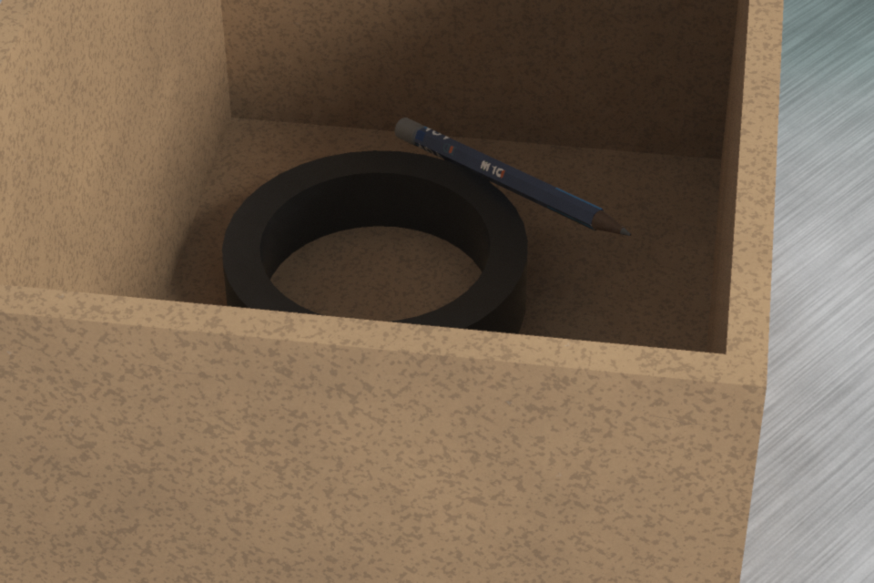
the pencil at column 508, row 177 camera distance: 69.8 cm
the point at column 545, row 47 z distance from camera: 73.4 cm
nearer to lens (the point at column 127, row 235 / the point at column 696, row 574): the point at column 696, row 574
nearer the camera, the point at column 512, row 97 or the point at column 158, row 513: the point at column 158, row 513
